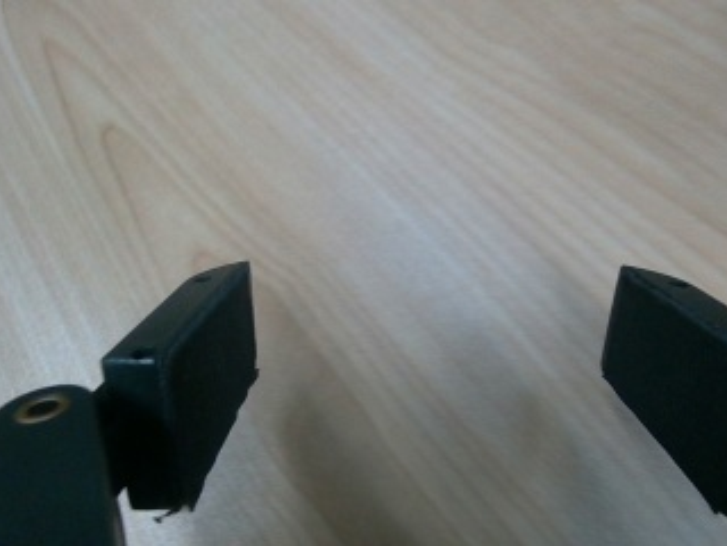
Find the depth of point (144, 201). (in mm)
145 millimetres
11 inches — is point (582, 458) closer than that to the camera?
yes
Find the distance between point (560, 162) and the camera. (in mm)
151 millimetres
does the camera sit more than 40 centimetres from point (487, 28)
no
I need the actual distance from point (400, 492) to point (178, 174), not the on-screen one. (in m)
0.109 metres
